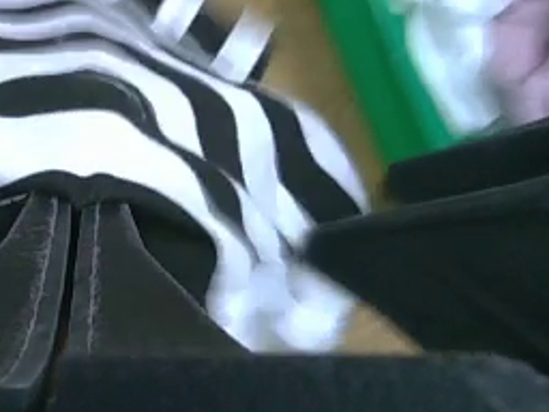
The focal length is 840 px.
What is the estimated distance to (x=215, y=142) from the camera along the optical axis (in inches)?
11.19

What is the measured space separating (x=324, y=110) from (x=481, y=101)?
0.087 metres

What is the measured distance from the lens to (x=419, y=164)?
31.0 centimetres

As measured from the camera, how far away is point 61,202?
0.126 m

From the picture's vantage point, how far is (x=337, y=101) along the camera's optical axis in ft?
1.497

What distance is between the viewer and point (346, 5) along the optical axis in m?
0.430

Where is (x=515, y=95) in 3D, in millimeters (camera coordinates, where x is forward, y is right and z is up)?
(473, 126, 60)

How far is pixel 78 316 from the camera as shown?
0.086 metres

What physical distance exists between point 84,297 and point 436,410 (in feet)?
0.202

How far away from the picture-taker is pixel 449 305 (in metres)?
0.244

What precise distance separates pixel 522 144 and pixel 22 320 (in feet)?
0.765

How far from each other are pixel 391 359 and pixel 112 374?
11 mm

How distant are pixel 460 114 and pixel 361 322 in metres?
0.123

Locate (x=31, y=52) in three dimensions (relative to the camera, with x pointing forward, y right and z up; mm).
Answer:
(289, -87, 54)

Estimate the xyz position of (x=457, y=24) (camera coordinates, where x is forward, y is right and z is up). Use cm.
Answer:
(46.8, 9.8, 9.8)

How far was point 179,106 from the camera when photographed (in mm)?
288

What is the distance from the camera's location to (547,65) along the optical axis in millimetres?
495
